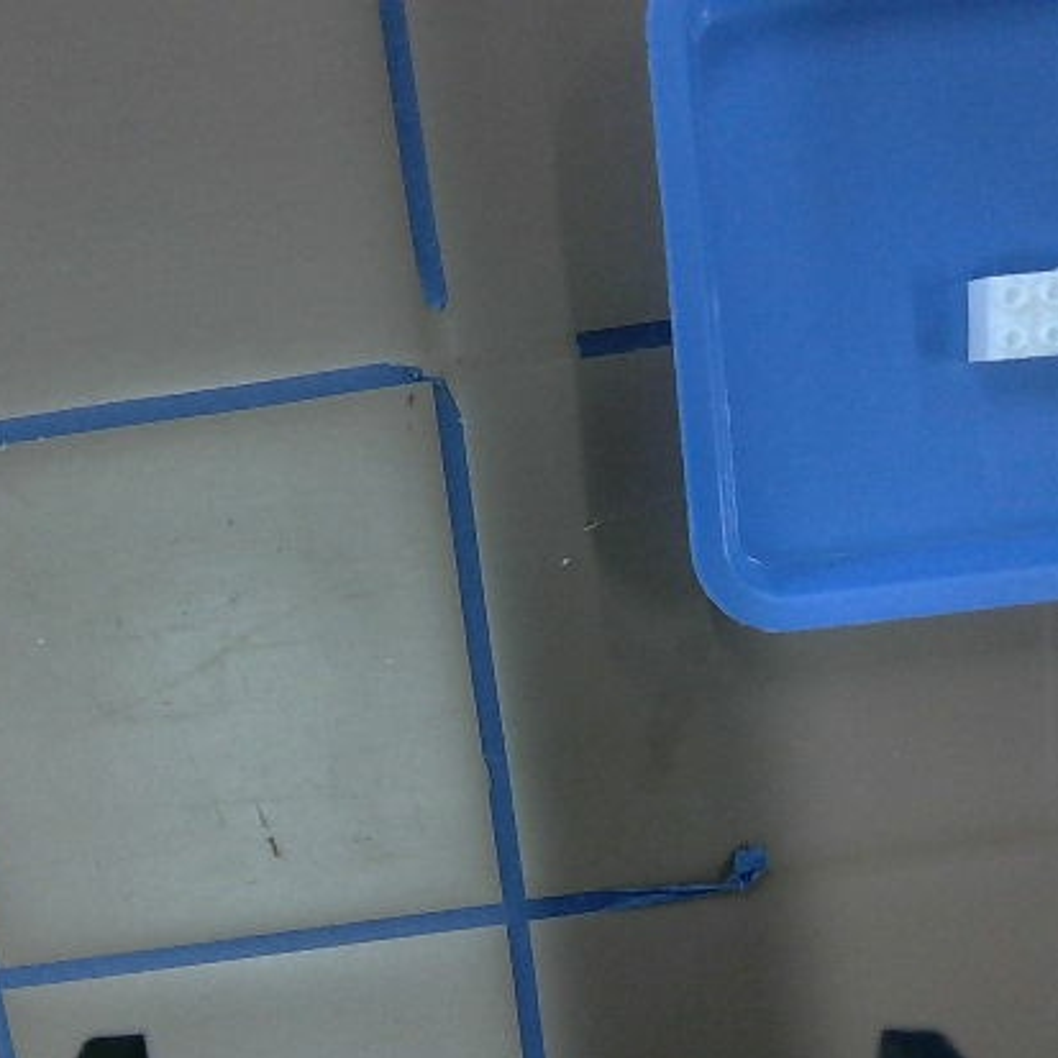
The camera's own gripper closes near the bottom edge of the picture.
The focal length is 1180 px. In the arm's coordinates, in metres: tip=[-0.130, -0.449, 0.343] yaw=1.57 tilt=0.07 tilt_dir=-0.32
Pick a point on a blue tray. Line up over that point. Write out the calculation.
Blue tray: at (867, 154)
Spot straight below the gripper: (474, 614)
Error right in the image ≈ 0.157 m
Error up in the image ≈ 0.184 m
Image right, in the arm's axes = (cos(yaw), sin(yaw)) = (cos(1.57), sin(1.57)) = (0.001, 1.000)
Image up, in the arm's axes = (-sin(yaw), cos(yaw)) = (-1.000, 0.001)
Move = error right * image right + error up * image up = 0.157 * (0.001, 1.000) + 0.184 * (-1.000, 0.001) = (-0.184, 0.157) m
Goal = tip + move = (-0.130, -0.449) + (-0.184, 0.157) = (-0.314, -0.292) m
Length of the move = sqrt((-0.184)^2 + 0.157^2) = 0.242 m
Lined up before the move (within 0.02 m)? 0.242 >= 0.02, so no
